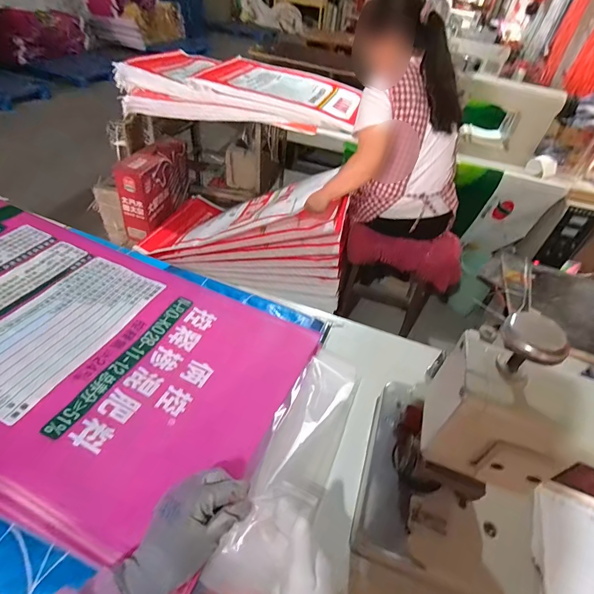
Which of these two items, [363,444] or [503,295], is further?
[503,295]

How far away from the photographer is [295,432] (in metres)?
0.501

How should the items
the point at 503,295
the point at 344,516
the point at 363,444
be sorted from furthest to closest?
the point at 503,295 > the point at 363,444 > the point at 344,516

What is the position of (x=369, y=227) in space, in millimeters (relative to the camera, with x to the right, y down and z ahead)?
(265, -254, 1263)

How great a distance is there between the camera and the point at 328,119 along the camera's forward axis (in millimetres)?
1391

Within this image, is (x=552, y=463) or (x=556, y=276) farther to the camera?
(x=556, y=276)

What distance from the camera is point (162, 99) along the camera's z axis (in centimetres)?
144.7

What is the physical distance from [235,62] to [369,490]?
1.889 m

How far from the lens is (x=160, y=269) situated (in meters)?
0.768

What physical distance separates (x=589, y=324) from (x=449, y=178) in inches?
25.68

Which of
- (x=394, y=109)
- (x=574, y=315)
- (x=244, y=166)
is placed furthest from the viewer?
(x=244, y=166)

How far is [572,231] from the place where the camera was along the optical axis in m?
1.397

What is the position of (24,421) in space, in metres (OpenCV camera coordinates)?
(-0.379, 0.172, 0.514)

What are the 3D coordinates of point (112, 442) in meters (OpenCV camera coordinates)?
(-0.253, 0.199, 0.503)

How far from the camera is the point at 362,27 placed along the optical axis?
3.327ft

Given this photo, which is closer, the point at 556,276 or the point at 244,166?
the point at 556,276

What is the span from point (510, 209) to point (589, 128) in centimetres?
40.5

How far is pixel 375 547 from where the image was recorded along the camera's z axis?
0.440m

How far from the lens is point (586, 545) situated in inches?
17.63

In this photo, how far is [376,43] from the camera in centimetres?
100.7

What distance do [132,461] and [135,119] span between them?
1400 mm

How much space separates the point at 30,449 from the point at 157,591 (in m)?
0.273

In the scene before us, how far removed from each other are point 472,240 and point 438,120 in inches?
31.08
